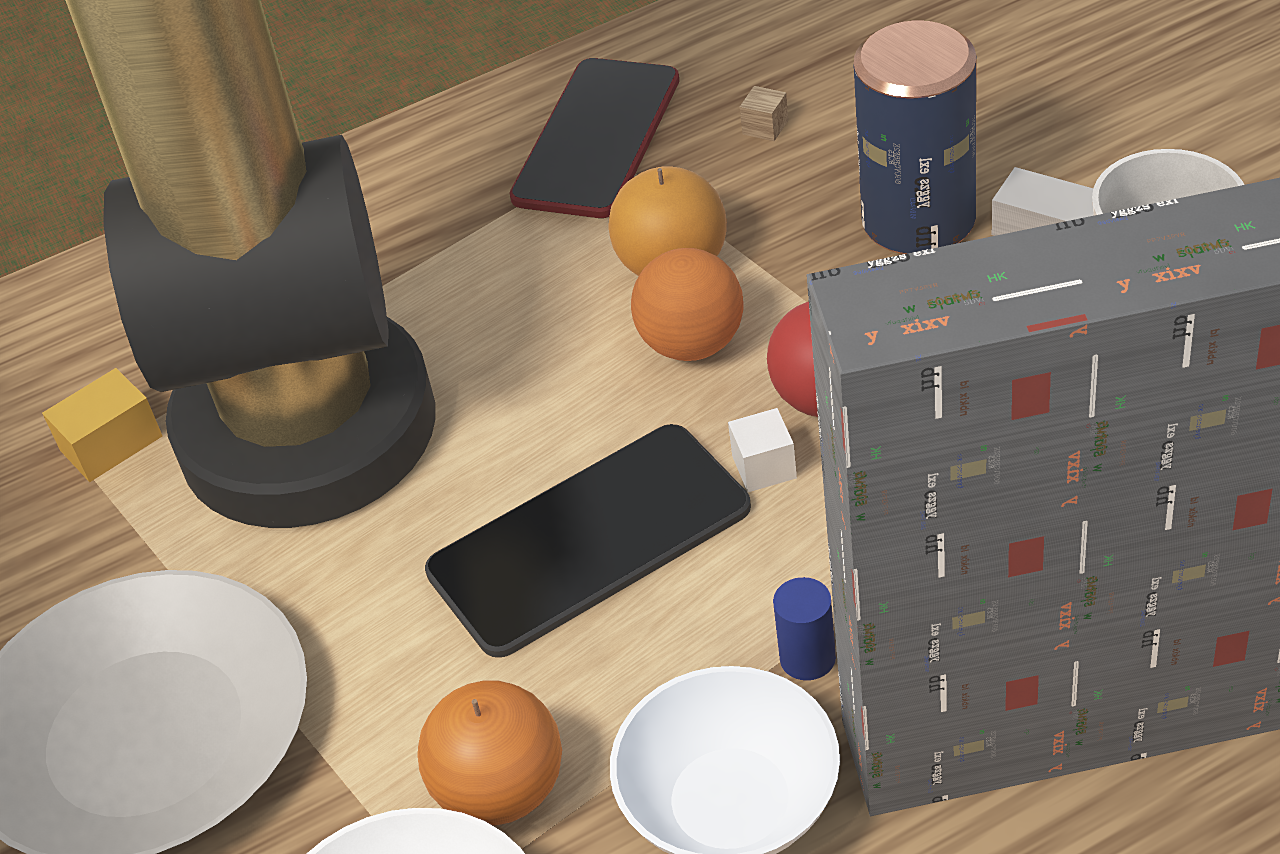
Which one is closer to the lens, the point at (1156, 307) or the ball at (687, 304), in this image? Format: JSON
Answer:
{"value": "point at (1156, 307)"}
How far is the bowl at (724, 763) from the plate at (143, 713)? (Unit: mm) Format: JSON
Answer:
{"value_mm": 292}
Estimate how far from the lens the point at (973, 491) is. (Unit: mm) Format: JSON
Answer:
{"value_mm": 780}
